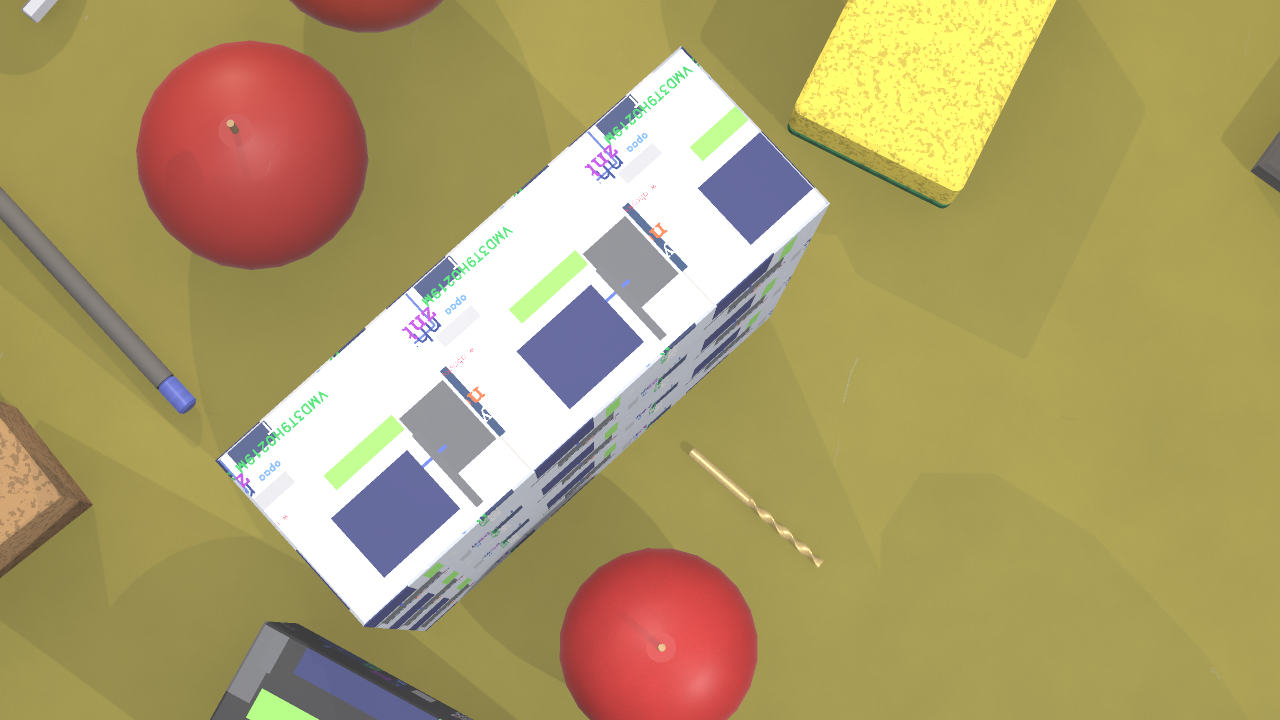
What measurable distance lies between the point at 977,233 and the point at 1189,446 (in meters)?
0.112

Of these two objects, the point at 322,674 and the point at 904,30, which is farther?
the point at 904,30

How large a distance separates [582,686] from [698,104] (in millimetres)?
231

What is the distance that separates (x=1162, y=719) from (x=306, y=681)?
31.3 centimetres

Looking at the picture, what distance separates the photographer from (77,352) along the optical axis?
2.590 ft

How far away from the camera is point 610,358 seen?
582mm

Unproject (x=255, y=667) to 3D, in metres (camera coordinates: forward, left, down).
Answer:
(0.698, 0.126, 0.101)

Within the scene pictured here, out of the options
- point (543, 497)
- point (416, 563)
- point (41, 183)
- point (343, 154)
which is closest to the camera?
point (416, 563)

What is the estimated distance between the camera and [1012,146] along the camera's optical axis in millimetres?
807

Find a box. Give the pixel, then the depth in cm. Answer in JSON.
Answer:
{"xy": [532, 351], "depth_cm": 58.2}

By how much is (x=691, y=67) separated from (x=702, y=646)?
218 mm

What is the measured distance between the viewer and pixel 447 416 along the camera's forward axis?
57.9 centimetres

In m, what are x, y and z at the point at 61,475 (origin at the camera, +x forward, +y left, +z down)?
(0.765, 0.208, 0.042)

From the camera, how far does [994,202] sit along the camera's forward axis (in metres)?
0.804

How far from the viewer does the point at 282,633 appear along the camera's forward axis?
27.53 inches

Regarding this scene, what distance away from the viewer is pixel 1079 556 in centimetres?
78.7

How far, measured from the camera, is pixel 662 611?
0.719m

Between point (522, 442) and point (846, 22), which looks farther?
point (846, 22)
